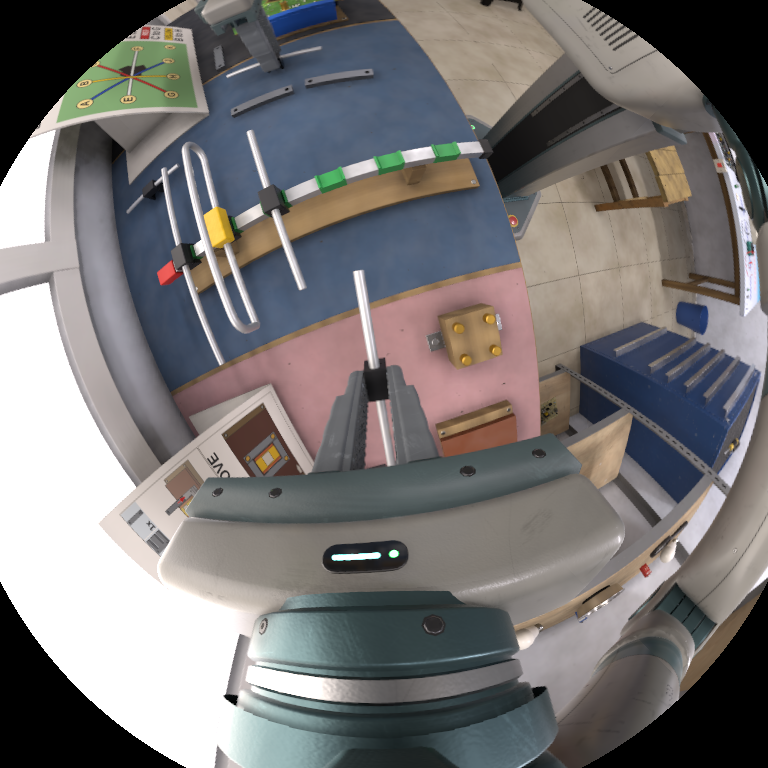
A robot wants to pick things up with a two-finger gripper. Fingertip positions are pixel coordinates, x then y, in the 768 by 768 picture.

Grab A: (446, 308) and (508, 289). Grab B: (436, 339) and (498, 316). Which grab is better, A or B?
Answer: B

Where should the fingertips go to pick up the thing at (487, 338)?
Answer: [[438, 344], [499, 325]]

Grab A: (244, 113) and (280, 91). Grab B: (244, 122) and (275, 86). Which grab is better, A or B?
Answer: B

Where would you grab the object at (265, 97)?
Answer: [[260, 90], [264, 114]]

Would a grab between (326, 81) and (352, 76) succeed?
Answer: No

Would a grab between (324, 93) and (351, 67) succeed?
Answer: Yes

